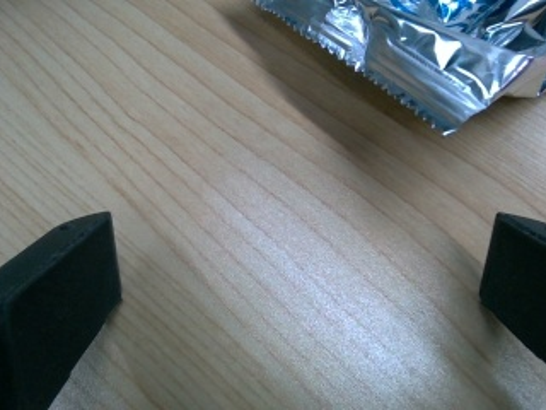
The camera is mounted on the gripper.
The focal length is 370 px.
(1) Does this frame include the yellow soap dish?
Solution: No
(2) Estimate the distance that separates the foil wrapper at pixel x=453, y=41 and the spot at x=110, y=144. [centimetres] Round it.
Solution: 10
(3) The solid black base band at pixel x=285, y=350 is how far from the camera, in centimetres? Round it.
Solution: No solid black base band visible
